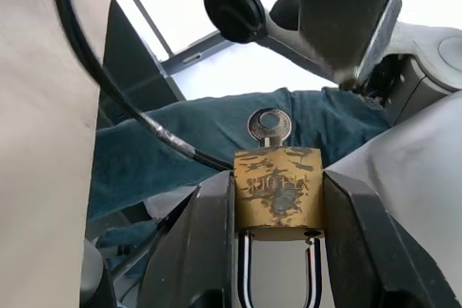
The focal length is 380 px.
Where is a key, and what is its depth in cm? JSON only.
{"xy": [269, 125], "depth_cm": 10.8}
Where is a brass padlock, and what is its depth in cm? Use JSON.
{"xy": [276, 191], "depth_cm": 9.5}
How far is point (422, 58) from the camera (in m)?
0.27
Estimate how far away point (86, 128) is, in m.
0.28
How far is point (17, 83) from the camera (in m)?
0.23
